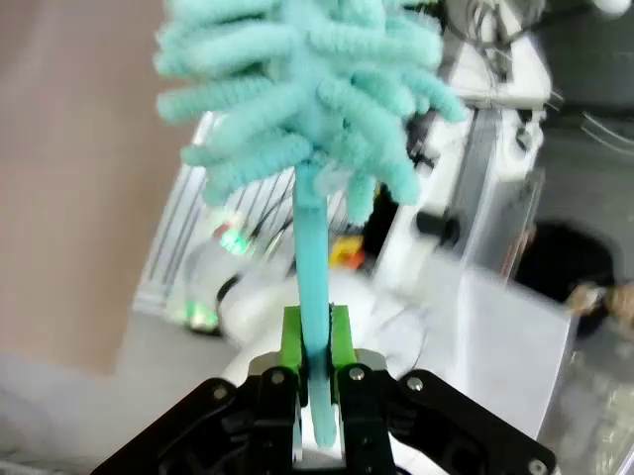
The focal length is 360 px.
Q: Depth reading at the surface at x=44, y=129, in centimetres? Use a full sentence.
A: The estimated depth of the surface at x=44, y=129 from the camera is 37.2 cm.
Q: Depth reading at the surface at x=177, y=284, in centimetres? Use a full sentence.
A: The estimated depth of the surface at x=177, y=284 from the camera is 68.3 cm.
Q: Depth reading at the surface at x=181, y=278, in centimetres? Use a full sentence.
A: The estimated depth of the surface at x=181, y=278 from the camera is 68.4 cm.
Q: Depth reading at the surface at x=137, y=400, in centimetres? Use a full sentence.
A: The estimated depth of the surface at x=137, y=400 from the camera is 139.1 cm.
